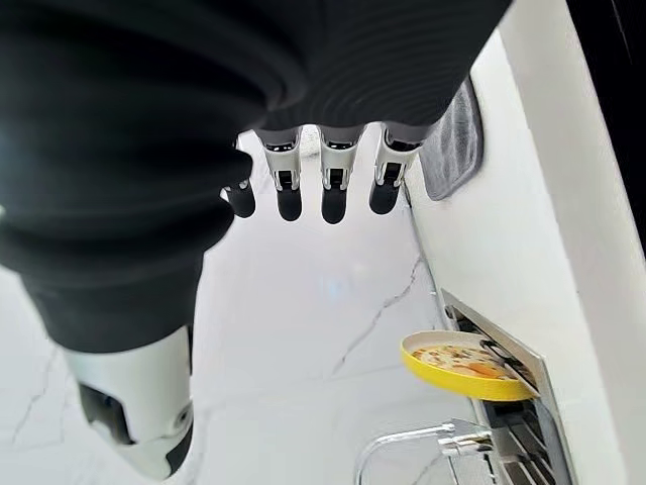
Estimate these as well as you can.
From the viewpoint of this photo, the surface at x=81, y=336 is 0.062 meters away.
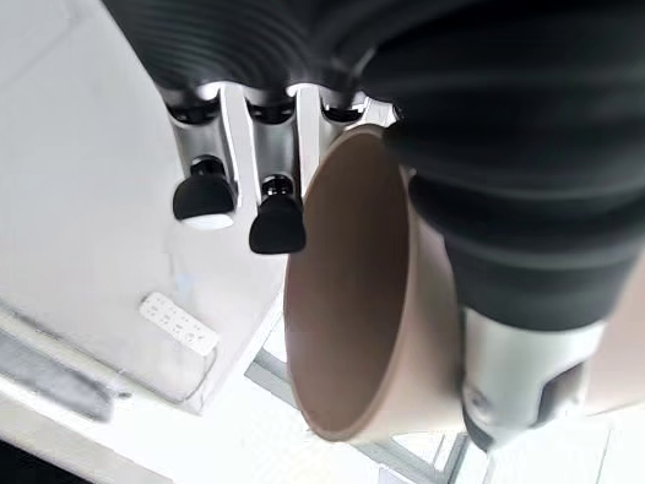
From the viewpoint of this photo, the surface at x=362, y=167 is 0.138 meters away.
